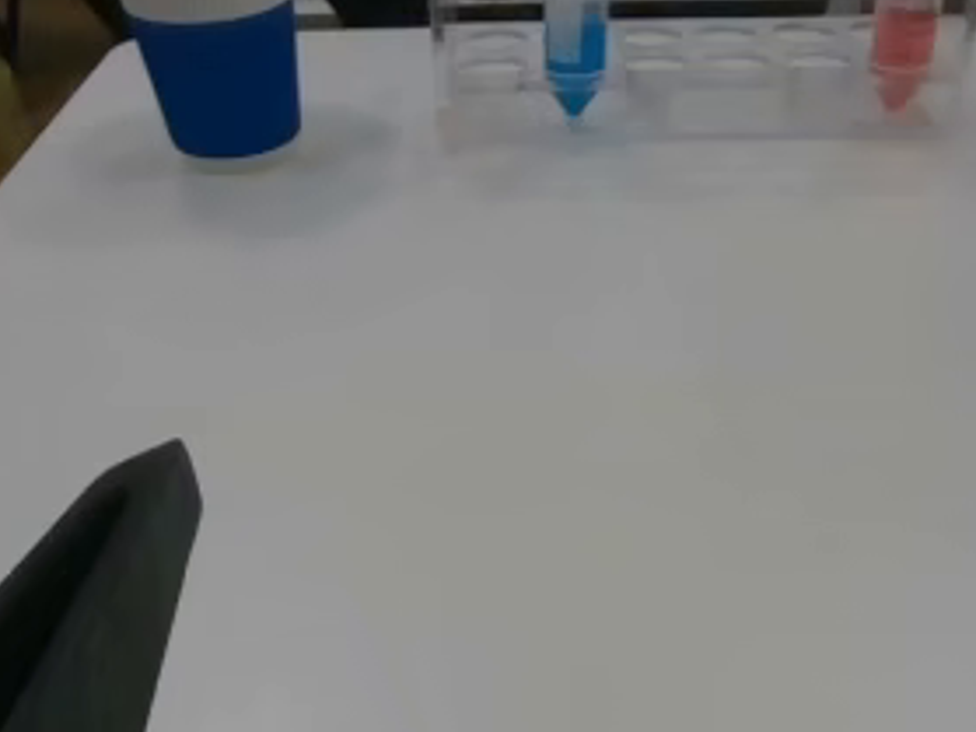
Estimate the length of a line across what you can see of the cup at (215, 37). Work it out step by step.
Physical size ≈ 6.3 cm
Edge pixels: (136, 40), (290, 36)
Size in pixels = sqrt((290 - 136)^2 + (40 - 36)^2) = 154 px
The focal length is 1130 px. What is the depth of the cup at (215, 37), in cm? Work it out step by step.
Distance = focal length * physical size / size in pixels = 1130 * 6.3 / 154 = 46.2 cm
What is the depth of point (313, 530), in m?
0.329
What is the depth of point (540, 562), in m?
0.317
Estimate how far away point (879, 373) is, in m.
0.382
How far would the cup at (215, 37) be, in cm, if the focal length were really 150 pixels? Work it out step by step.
Distance = focal length * physical size / size in pixels = 150 * 6.3 / 154 = 6.1 cm
